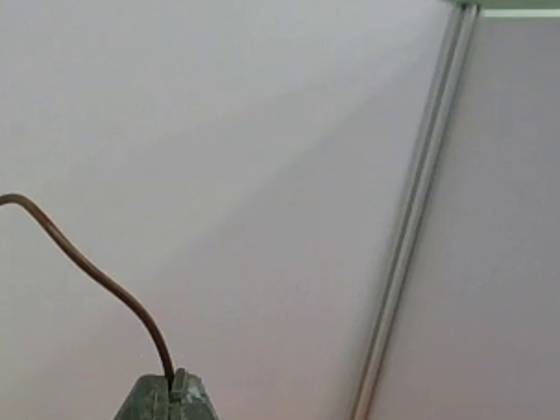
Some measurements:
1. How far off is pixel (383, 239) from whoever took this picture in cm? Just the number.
112.7
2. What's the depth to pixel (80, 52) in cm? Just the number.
75.4
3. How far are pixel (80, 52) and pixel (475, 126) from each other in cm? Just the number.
57.9
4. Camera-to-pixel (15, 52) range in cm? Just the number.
70.9
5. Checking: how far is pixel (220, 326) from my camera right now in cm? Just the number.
95.6
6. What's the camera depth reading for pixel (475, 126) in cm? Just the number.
107.9
